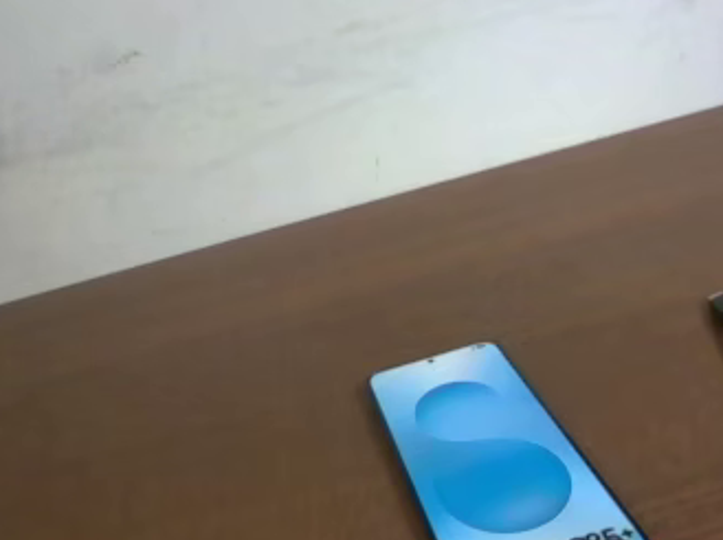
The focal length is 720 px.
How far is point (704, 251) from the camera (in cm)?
43.6
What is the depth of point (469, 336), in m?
0.423
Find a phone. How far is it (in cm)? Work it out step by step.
Location: (517, 501)
Edge pixels: (417, 504), (573, 442)
Span in pixels = √((573 - 417)² + (504 - 442)²) = 168 px
True span ≈ 7.6 cm
Depth = focal length · true span / span in pixels = 720 · 7.6 / 168 = 32.6 cm
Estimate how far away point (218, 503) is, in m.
0.356
